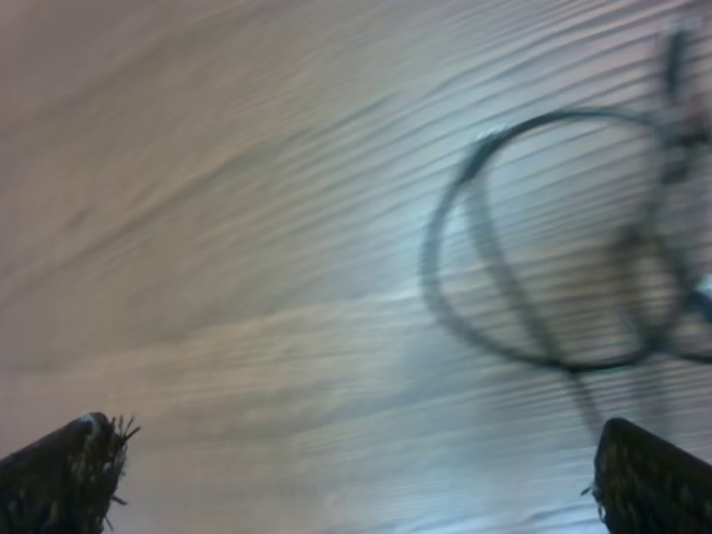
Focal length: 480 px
[INFO] point (640, 488) distance from viewpoint: 81 millimeters
[INFO] farthest of point (591, 134) and point (174, 335): Point (174, 335)
[INFO] point (230, 374) z-depth: 368 millimeters
